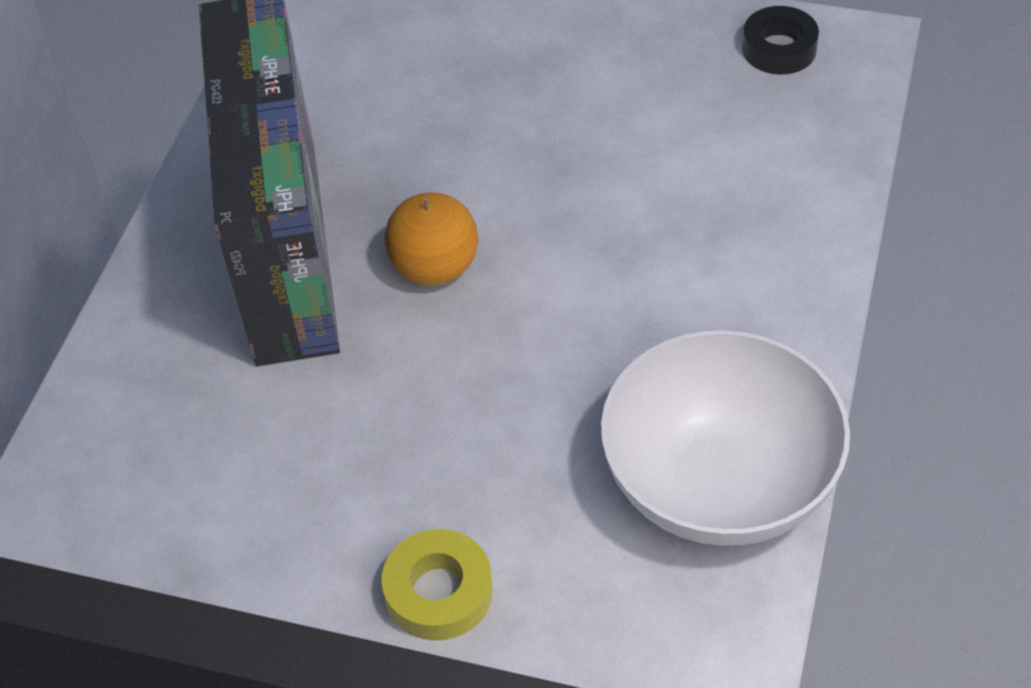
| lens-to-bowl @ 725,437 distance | 1055mm |
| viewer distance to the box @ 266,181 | 1019mm |
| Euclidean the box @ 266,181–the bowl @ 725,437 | 330mm |
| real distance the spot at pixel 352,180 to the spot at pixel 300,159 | 187mm |
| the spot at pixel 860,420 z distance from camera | 1899mm |
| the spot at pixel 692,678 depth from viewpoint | 958mm |
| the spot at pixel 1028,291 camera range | 2002mm |
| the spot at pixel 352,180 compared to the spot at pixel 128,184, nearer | the spot at pixel 352,180 |
